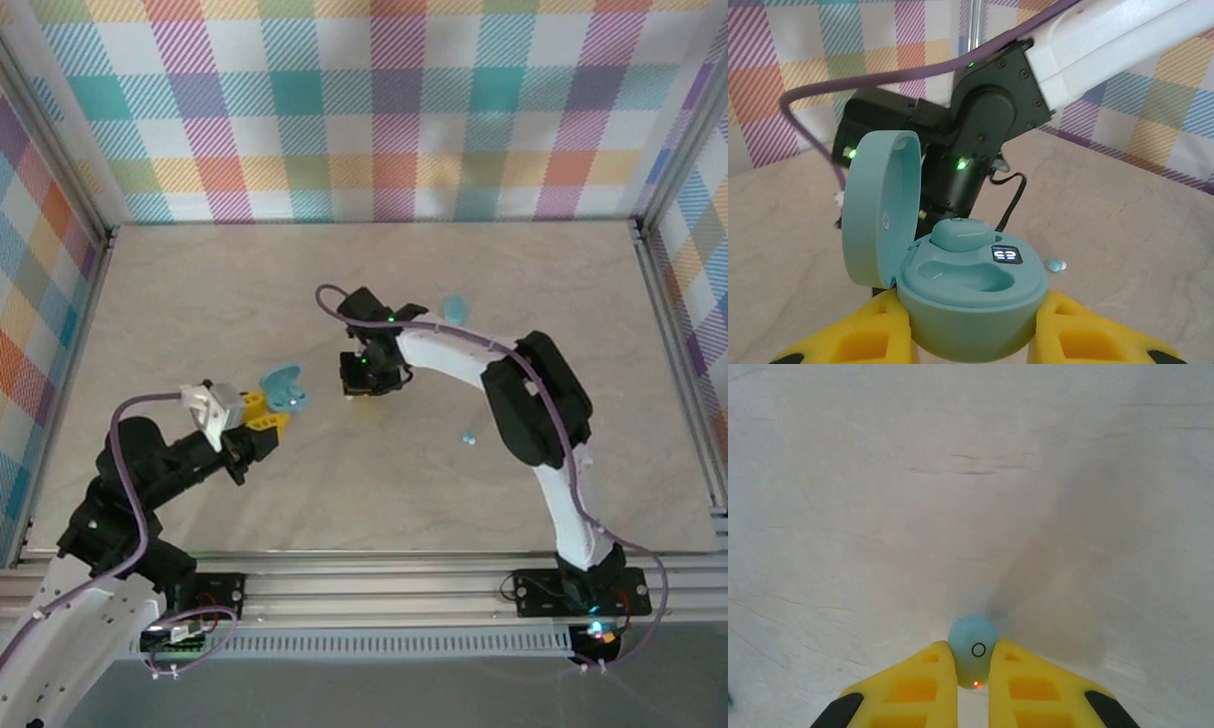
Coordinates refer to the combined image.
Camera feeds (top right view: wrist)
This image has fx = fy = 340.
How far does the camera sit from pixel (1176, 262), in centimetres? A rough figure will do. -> Approximately 48 centimetres.
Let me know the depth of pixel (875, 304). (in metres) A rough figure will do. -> Approximately 0.08 metres.
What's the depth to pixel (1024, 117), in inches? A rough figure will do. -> Approximately 9 inches.
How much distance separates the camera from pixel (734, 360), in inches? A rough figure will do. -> Approximately 13 inches.
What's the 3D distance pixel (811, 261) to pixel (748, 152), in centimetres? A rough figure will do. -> Approximately 30 centimetres.
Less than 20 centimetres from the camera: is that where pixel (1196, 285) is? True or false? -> False.
